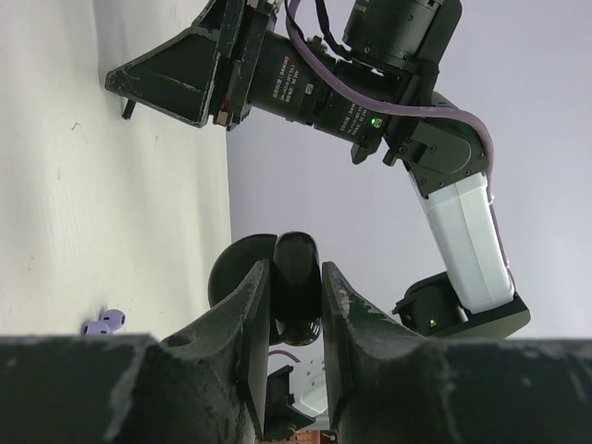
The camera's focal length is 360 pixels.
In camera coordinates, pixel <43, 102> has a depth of 20.3 cm.
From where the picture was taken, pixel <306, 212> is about 81.5 cm away.
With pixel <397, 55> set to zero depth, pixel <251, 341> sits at -17.0 cm.
